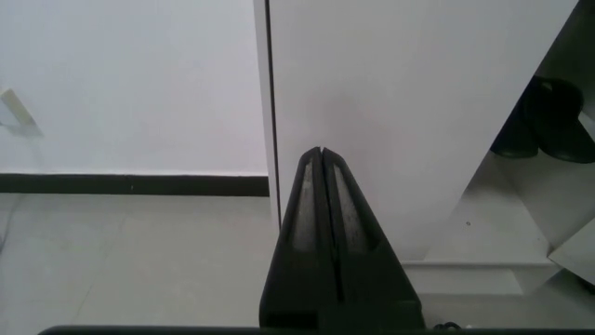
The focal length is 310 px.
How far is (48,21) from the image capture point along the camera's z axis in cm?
55.8

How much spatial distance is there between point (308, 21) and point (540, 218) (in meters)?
0.654

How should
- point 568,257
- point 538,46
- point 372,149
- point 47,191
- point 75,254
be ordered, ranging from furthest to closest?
1. point 47,191
2. point 75,254
3. point 568,257
4. point 372,149
5. point 538,46

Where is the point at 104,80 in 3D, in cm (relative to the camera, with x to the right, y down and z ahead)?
(-40.2, -19.0, 63.8)

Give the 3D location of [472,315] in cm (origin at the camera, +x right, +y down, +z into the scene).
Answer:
(38.8, 31.9, 67.1)

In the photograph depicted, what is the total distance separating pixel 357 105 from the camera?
1.049ft

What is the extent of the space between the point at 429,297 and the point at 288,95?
0.617m

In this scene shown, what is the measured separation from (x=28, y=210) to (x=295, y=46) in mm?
962

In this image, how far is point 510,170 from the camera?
72.0 centimetres

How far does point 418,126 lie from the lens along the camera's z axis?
341 millimetres

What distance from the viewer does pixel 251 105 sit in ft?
2.214

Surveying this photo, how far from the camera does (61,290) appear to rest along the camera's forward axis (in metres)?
0.697

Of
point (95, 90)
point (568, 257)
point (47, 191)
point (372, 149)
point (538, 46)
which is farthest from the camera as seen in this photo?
point (47, 191)

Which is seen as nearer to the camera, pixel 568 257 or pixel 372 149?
pixel 372 149

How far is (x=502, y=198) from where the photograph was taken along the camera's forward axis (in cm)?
68.4

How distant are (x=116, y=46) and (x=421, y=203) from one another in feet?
2.024

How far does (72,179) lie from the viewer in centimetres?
84.0

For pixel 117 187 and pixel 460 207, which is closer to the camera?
pixel 460 207

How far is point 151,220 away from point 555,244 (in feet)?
3.024

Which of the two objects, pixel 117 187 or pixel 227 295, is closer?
pixel 227 295

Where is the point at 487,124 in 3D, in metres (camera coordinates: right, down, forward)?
(0.213, -0.053, 0.341)

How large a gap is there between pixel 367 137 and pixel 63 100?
690 mm

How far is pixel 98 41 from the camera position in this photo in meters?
0.581
